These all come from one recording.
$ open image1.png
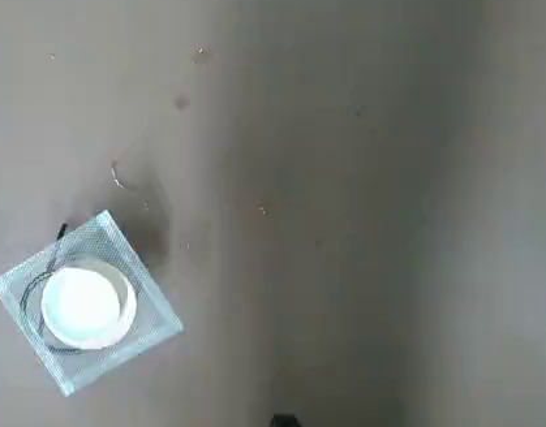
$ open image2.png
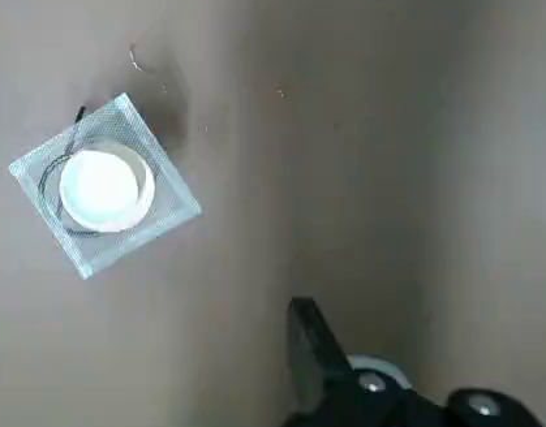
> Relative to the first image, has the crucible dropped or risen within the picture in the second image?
Risen
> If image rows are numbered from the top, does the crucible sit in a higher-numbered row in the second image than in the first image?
No
